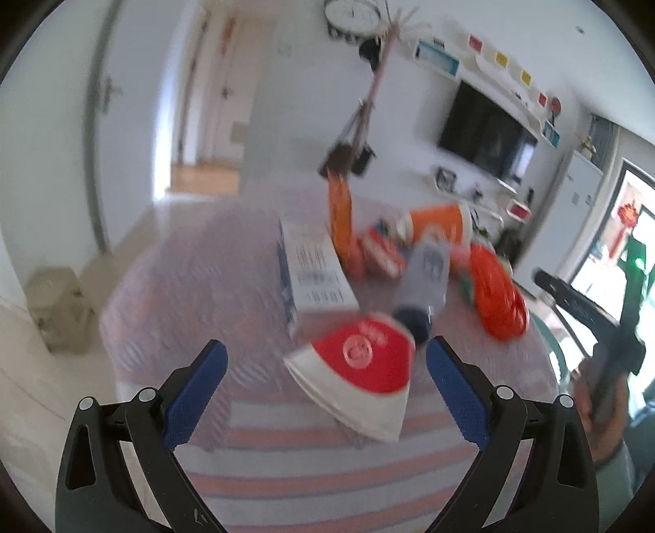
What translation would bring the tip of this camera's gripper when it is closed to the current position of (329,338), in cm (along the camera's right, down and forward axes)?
(0.2, 1.4, 4.9)

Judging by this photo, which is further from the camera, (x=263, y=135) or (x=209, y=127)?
(x=209, y=127)

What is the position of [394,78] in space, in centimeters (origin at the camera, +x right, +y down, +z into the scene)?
(46.5, -132.5, 131.6)

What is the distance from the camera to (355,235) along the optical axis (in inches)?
10.96

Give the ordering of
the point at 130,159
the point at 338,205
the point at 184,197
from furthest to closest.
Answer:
the point at 184,197 > the point at 130,159 > the point at 338,205

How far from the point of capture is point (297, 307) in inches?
7.55

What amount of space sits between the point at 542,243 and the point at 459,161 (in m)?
1.358

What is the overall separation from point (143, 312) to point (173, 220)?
5.842 ft

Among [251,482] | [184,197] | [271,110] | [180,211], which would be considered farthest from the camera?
[184,197]

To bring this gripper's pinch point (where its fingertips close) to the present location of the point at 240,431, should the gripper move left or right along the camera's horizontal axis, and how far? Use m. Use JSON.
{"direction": "left", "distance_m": 0.057}

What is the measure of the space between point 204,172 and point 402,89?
86.91 inches

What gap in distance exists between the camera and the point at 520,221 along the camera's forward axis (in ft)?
6.896

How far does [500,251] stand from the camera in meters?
2.235

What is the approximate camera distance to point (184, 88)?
2004mm

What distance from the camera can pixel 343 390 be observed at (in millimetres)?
158

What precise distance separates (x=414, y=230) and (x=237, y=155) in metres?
3.149

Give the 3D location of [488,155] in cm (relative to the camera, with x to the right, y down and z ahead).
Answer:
(137.3, -98.0, 164.4)

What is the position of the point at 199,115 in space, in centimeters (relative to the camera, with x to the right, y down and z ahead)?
(-151.9, -185.7, 229.6)

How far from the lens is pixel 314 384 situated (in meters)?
0.159

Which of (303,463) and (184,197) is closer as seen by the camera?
(303,463)

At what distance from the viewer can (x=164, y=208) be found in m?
1.702

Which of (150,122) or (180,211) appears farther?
(180,211)

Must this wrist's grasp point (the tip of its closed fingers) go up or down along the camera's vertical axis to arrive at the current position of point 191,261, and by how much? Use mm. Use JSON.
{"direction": "up", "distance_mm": 45}

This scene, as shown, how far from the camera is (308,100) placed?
54.74 inches

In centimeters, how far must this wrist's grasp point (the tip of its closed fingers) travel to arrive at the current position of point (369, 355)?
5.7

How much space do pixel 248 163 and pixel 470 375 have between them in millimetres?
1856

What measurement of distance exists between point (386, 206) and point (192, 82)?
3063mm
